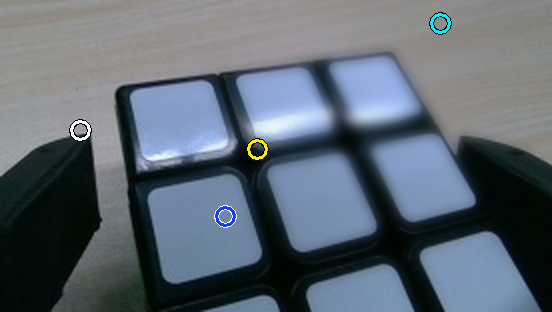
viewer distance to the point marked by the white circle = 5 in
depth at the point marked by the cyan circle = 7 in
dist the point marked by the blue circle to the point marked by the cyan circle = 6 in
